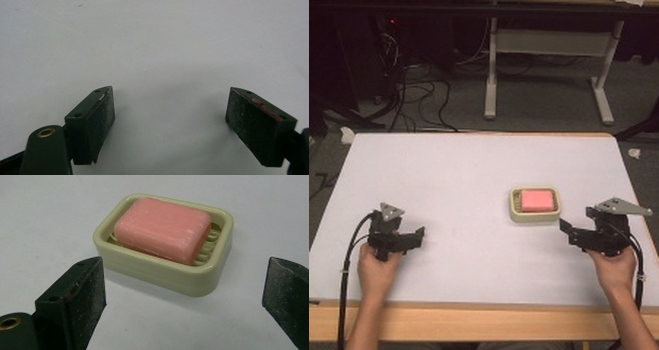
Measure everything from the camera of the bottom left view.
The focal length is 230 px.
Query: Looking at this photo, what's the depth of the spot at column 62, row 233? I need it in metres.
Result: The depth is 0.282 m.
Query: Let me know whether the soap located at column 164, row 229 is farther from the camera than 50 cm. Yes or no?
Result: No
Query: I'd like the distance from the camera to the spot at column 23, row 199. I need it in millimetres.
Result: Roughly 340 mm from the viewpoint.
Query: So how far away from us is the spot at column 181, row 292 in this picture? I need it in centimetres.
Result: It's roughly 20.5 cm from the lens.
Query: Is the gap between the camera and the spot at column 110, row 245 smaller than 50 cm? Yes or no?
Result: Yes
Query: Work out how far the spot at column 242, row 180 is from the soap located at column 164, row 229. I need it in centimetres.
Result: Approximately 17.5 cm.
